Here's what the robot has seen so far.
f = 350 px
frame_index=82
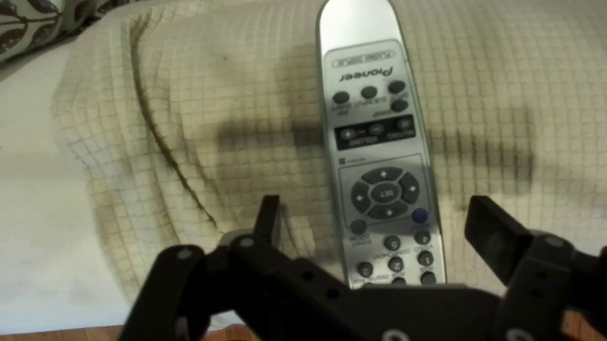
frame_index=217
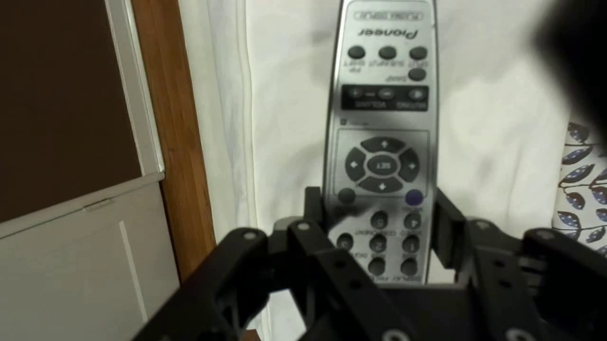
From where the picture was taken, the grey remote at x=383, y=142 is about 147 millimeters away.
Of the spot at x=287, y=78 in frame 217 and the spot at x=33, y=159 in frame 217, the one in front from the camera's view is the spot at x=287, y=78 in frame 217.
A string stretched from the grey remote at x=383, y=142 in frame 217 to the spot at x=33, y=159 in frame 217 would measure 1479 millimeters.
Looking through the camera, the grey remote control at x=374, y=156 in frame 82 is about 152 millimeters away.
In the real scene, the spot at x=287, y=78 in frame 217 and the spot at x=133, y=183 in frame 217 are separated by 1584 millimeters, point to point.
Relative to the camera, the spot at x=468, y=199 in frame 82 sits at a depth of 175 millimeters.
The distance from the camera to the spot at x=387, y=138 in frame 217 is 146 millimeters.
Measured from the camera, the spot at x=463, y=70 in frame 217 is 218 millimeters away.
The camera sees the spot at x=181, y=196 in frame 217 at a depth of 1738 millimeters.
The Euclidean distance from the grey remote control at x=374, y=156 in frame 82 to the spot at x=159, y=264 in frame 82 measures 94 millimeters.
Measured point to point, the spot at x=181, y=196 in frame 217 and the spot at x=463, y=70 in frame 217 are 1693 millimeters apart.
